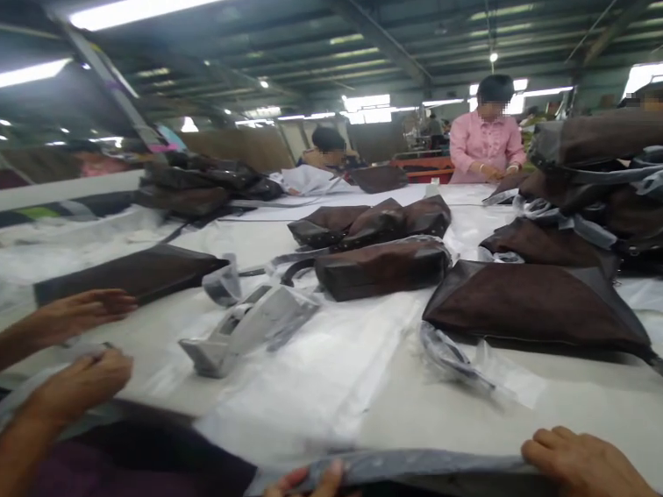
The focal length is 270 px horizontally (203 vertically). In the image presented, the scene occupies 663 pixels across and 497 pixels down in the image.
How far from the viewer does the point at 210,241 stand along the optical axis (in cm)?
127.8

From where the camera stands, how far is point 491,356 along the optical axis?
387 mm

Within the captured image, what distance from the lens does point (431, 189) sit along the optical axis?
4.383ft

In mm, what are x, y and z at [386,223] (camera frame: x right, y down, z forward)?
(162, -99, 809)

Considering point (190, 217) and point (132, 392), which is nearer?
point (132, 392)

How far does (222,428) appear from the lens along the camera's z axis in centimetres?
45.3

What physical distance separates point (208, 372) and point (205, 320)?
8.90 inches

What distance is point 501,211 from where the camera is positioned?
983 mm

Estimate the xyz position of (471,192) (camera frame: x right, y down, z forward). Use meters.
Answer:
(0.735, -0.401, 1.330)

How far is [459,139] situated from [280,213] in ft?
3.54

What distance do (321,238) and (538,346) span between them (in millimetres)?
708

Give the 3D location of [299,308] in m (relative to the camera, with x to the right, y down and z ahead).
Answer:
(-0.065, 0.179, 0.663)

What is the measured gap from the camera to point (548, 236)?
55.1cm

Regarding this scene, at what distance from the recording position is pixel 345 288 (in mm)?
636

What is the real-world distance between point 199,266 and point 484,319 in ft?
2.69

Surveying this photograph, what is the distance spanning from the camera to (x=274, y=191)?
1797mm

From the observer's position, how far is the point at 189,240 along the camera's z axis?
1344mm

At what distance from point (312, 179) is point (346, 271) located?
3.839ft

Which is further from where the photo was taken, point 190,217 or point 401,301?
point 190,217

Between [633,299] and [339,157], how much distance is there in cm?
170.5

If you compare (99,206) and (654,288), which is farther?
(99,206)
